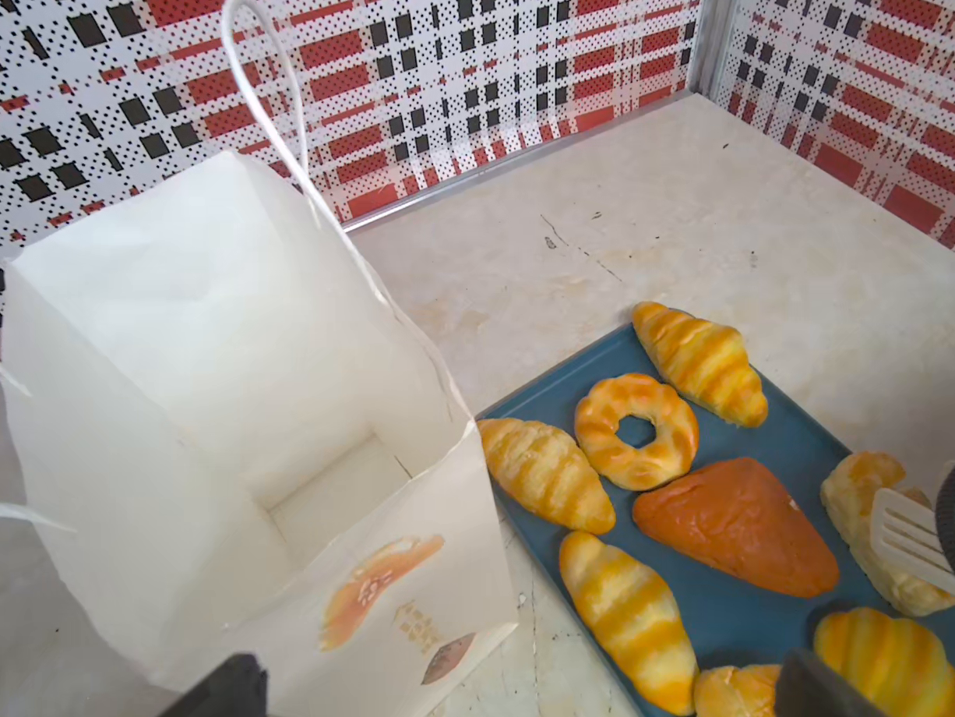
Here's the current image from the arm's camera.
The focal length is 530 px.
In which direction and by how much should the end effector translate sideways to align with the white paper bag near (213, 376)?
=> 7.6 inches to the left
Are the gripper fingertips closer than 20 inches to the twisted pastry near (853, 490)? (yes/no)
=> Yes
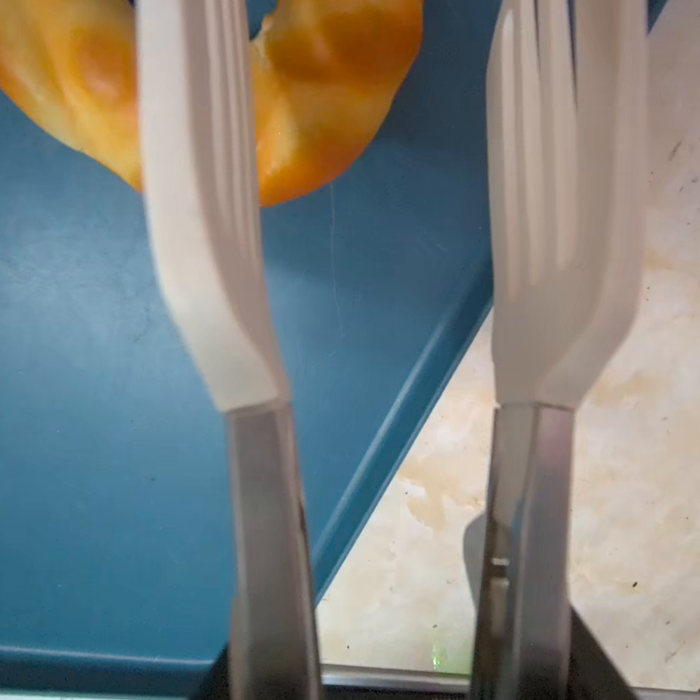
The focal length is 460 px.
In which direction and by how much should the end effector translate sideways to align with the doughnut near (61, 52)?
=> 2.7 inches to the left
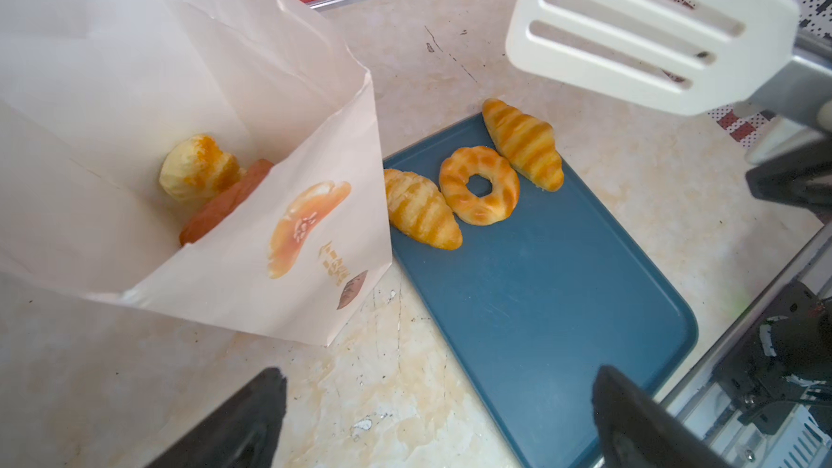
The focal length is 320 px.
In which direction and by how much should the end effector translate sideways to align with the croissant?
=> 0.5 inches to the left
